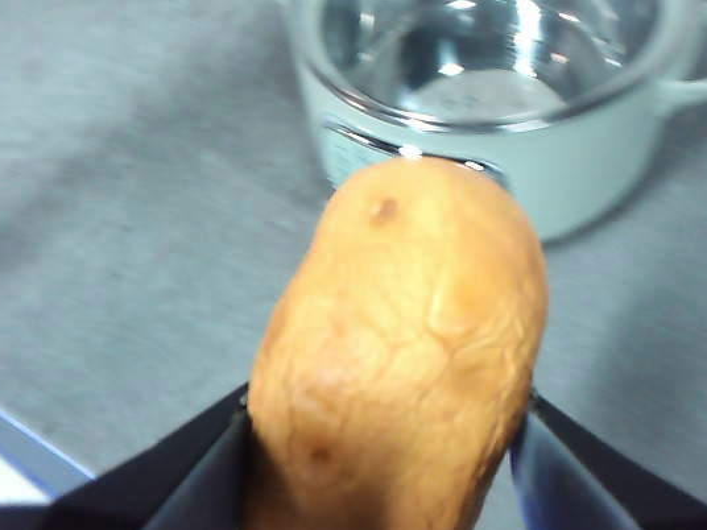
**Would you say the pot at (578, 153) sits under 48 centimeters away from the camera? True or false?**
true

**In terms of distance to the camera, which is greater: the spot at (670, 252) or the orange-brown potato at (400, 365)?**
spot at (670, 252)

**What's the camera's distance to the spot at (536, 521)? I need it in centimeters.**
10.8

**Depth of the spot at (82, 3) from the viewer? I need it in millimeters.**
638

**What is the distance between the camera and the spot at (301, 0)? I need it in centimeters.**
38.8

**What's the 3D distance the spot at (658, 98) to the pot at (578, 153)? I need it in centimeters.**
5.4

